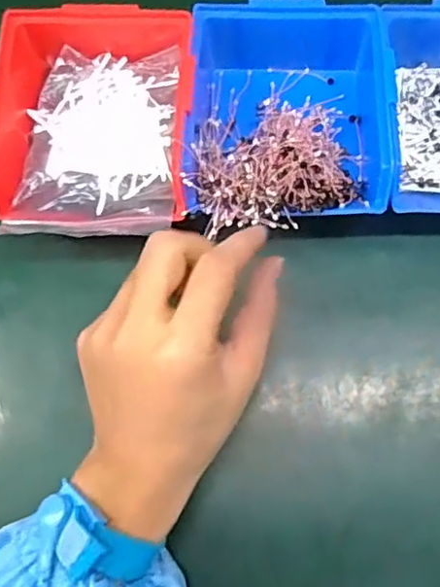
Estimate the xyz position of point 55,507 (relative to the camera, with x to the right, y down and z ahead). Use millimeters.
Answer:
(-76, 99, 305)

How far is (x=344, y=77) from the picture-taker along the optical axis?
413 mm

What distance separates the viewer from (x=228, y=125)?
0.41 metres

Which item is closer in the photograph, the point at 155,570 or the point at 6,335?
the point at 155,570

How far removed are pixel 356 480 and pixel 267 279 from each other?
13.1 centimetres

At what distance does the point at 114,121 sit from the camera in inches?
15.24

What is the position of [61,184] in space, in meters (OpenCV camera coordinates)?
(-0.097, -0.068, 0.373)

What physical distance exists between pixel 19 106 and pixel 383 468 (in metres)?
0.32

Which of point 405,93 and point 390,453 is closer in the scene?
point 390,453

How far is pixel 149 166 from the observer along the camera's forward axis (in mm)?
377

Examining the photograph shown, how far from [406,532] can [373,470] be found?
0.04 meters

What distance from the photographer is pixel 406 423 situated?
359mm

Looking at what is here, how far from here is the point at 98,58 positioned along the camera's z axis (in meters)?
0.40

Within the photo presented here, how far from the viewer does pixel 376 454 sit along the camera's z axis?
357mm

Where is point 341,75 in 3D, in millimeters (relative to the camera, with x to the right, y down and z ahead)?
(88, -159, 414)

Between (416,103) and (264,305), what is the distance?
19.7 centimetres

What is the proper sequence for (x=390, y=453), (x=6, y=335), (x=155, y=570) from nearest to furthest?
1. (x=155, y=570)
2. (x=390, y=453)
3. (x=6, y=335)

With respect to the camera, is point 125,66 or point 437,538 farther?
point 125,66

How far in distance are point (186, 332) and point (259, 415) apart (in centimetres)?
11.1

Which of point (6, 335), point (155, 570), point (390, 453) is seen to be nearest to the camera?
point (155, 570)

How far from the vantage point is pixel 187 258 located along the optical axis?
0.30m

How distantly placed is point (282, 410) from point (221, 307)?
4.23 inches

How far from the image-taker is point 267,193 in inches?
13.93
